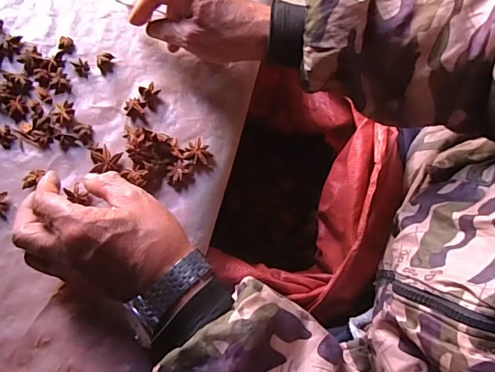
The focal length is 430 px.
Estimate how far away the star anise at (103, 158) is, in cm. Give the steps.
Opposite edges: (89, 152), (123, 153)
Actual size ~ 3.2 cm
Size in pixels = sqrt((123 - 89)**2 + (153 - 152)**2) = 34 px
Distance from the camera = focal length * actual size / size in pixels = 430 * 3.2 / 34 = 40.5 cm
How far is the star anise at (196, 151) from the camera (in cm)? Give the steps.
Opposite edges: (188, 143), (212, 158)
Actual size ~ 2.7 cm
Size in pixels = sqrt((212 - 188)**2 + (158 - 143)**2) = 28 px
Distance from the camera = focal length * actual size / size in pixels = 430 * 2.7 / 28 = 41.5 cm
